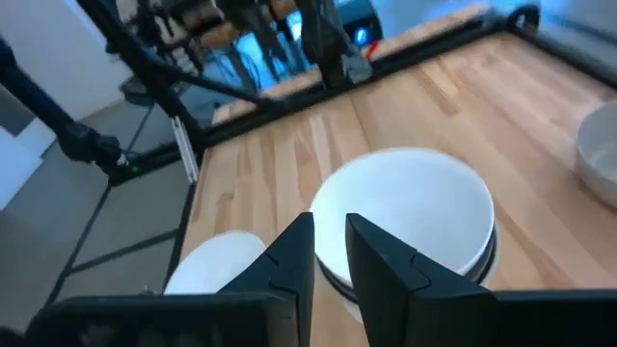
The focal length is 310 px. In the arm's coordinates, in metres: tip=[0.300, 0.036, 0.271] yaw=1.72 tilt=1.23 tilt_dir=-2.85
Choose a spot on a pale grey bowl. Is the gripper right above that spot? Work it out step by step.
Pale grey bowl: pixel (596, 134)
Spot straight below the gripper: below the picture
Offset right in the picture ~ 0.269 m
Offset up in the picture ~ 0.243 m
Picture right, in the arm's axes = (cos(yaw), sin(yaw)) = (cos(1.72), sin(1.72)) = (-0.149, 0.989)
Picture up, in the arm's axes = (-sin(yaw), cos(yaw)) = (-0.989, -0.149)
Move = offset right * picture right + offset up * picture up = 0.269 * (-0.149, 0.989) + 0.243 * (-0.989, -0.149) = (-0.280, 0.230) m
New position = tip + move = (0.300, 0.036) + (-0.280, 0.230) = (0.020, 0.266) m
Distance to move = sqrt((-0.280)**2 + 0.230**2) = 0.362 m
Lined up (within 0.02 m)? 0.362 >= 0.02, so no
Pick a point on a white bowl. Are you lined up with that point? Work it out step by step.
White bowl: pixel (410, 187)
Spot straight below the gripper: below the picture
Offset right in the picture ~ 0.037 m
Offset up in the picture ~ 0.153 m
Picture right, in the arm's axes = (cos(yaw), sin(yaw)) = (cos(1.72), sin(1.72)) = (-0.149, 0.989)
Picture up, in the arm's axes = (-sin(yaw), cos(yaw)) = (-0.989, -0.149)
Move = offset right * picture right + offset up * picture up = 0.037 * (-0.149, 0.989) + 0.153 * (-0.989, -0.149) = (-0.157, 0.014) m
New position = tip + move = (0.300, 0.036) + (-0.157, 0.014) = (0.143, 0.050) m
Distance to move = sqrt((-0.157)**2 + 0.014**2) = 0.158 m
Lined up (within 0.02 m)? 0.158 >= 0.02, so no
